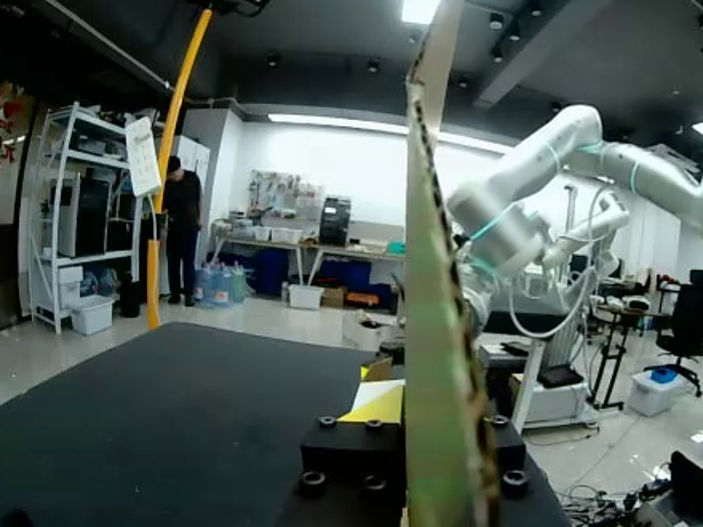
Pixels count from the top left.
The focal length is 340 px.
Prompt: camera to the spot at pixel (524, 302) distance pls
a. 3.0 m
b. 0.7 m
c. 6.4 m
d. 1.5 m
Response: d. 1.5 m

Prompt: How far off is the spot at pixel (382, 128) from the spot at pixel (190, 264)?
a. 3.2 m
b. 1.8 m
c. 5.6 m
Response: a. 3.2 m

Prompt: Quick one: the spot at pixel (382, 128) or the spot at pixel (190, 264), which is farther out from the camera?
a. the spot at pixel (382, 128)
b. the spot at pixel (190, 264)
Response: a. the spot at pixel (382, 128)

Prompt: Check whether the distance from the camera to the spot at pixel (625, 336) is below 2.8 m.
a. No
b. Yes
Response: b. Yes

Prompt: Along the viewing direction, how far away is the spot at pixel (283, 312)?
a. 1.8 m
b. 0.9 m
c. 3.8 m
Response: c. 3.8 m

